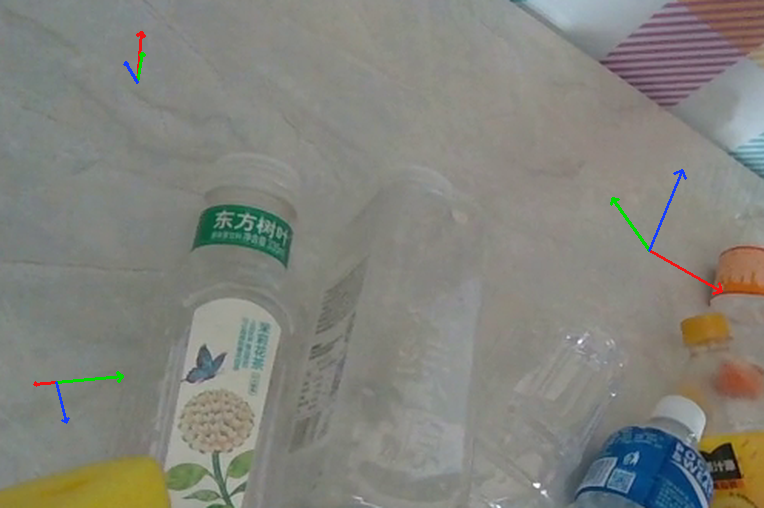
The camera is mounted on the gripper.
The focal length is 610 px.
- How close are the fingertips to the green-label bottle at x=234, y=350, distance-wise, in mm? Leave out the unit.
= 148
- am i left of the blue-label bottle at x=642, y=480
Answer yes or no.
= yes
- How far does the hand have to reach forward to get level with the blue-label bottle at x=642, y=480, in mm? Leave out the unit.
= 155
